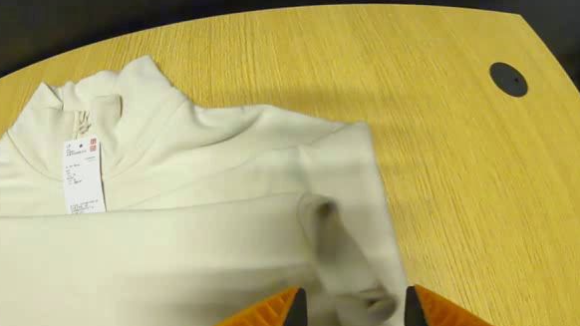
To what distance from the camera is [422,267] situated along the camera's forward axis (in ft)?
0.768

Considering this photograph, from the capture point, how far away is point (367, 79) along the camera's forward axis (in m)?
0.305

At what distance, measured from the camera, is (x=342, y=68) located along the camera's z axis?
309mm

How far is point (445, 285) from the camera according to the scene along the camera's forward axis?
0.750 feet

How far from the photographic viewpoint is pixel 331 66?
0.309 metres
